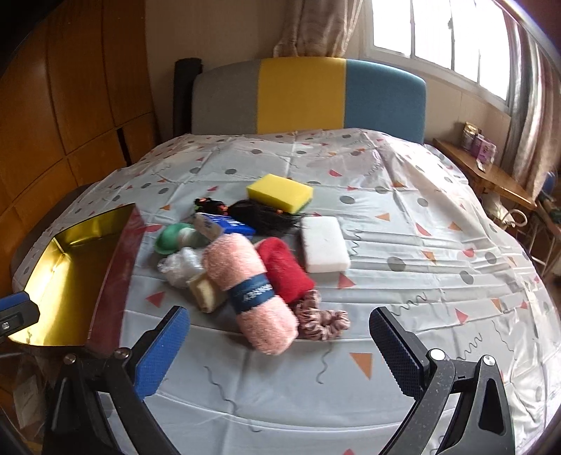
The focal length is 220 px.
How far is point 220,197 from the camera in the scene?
412mm

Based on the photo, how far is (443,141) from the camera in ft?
2.76

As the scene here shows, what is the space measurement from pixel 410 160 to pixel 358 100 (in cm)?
45.2

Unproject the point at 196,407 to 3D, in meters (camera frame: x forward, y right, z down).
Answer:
(0.150, -0.078, 0.156)

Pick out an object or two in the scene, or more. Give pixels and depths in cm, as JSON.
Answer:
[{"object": "pink rolled towel", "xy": [249, 291], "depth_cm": 19.4}, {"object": "patterned tablecloth", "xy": [403, 217], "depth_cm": 35.7}, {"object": "red cloth", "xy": [284, 270], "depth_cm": 23.7}, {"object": "yellow sponge", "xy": [281, 191], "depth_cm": 36.8}, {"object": "white sponge", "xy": [324, 243], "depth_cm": 28.9}, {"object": "crinkled plastic bag", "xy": [181, 264], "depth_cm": 23.4}]

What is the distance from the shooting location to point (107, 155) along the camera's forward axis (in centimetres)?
88.6

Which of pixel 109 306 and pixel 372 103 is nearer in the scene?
pixel 109 306

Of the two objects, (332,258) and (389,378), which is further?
(332,258)

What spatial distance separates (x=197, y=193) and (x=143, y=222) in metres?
0.14

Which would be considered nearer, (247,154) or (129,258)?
(129,258)

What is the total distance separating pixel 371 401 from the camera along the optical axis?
154 millimetres

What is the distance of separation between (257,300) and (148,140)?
152.1 cm

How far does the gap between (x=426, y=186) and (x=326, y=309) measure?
38.8cm

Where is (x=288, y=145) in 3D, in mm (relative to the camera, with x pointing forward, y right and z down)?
(648, 30, -320)

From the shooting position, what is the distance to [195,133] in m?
0.95

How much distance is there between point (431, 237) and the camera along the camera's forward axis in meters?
0.32

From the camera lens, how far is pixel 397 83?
0.61m

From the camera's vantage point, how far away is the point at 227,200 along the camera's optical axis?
0.41 m
